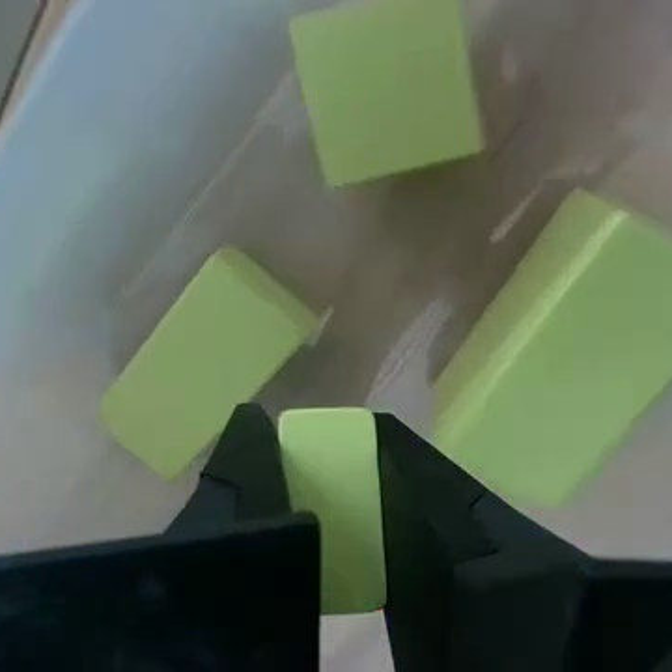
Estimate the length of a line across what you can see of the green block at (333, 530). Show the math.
Physical size ≈ 3.0 cm
Endpoints: (325, 409), (340, 614)
Apparent size = √((340 − 325)² + (614 − 409)²) = 206 px
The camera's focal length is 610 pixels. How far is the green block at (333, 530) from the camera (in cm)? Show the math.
Distance = focal length × physical size / apparent size = 610 × 3.0 / 206 = 8.9 cm
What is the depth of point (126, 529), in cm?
20.1
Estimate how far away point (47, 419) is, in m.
0.190
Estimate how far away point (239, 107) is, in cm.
14.6
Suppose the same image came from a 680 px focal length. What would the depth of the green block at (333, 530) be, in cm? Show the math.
Distance = focal length × physical size / apparent size = 680 × 3.0 / 206 = 9.9 cm
